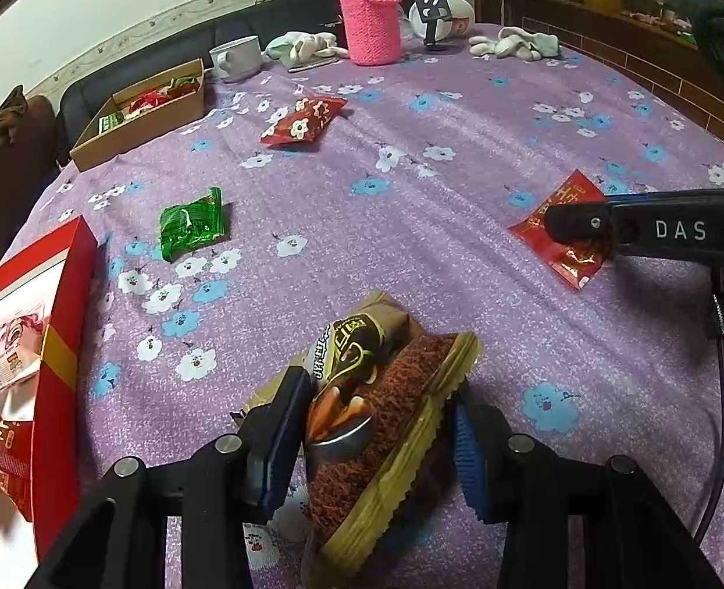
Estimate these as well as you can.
Input: Estimate how far from the lens the spot at pixel [365, 240] is.
Output: 200 mm
Input: Estimate how far from the lens the spot at pixel [439, 468] is.
Output: 115 mm
Input: Estimate how far from the lens the spot at pixel [331, 67] is.
Output: 460 mm
Input: Estimate how far from the lens the spot at pixel [473, 456] is.
Output: 75 mm
Input: Estimate how far from the lens the spot at pixel [627, 67] is.
Output: 688 mm
Input: Estimate how far from the lens the spot at pixel [474, 88] is.
Output: 341 mm
Input: How far is the spot at pixel [180, 16] from me, looking through this camera?
Output: 1141 mm
